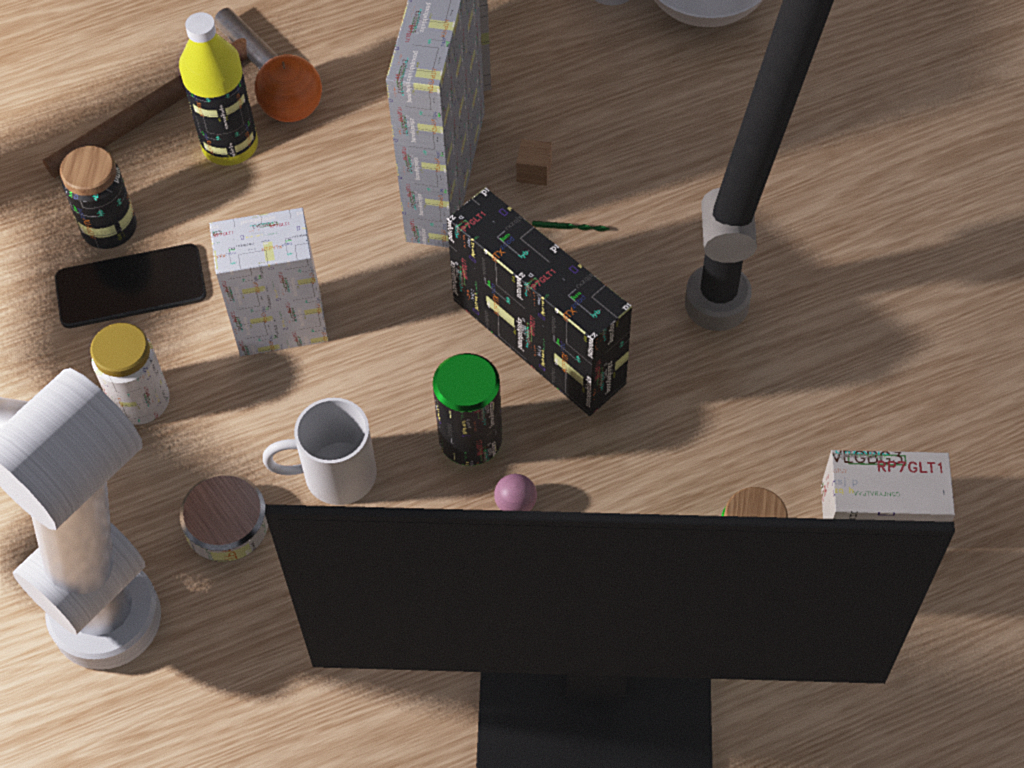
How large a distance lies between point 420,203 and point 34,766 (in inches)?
27.26

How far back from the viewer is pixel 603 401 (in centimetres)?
185.2

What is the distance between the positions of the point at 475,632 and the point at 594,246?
0.583m

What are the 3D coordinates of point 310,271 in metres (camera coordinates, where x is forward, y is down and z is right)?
(1.786, -0.113, -0.202)

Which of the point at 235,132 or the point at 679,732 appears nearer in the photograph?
the point at 679,732

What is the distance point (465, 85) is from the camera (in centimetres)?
188.4

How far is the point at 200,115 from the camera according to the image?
195.4cm

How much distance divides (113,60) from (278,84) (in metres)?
0.240

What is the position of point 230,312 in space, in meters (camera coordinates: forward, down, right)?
(1.821, -0.073, -0.288)

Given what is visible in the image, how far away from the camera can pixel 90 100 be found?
6.810ft

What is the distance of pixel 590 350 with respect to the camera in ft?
5.709

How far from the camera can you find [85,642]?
1698 mm

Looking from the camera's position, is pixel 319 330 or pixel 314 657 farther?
pixel 319 330

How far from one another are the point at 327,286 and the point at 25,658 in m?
0.507

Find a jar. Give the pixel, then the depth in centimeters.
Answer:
(98, 197), 188.6 centimeters

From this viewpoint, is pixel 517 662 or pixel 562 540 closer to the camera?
pixel 562 540

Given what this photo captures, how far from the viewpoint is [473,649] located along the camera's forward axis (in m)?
1.555

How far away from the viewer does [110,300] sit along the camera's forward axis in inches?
75.81
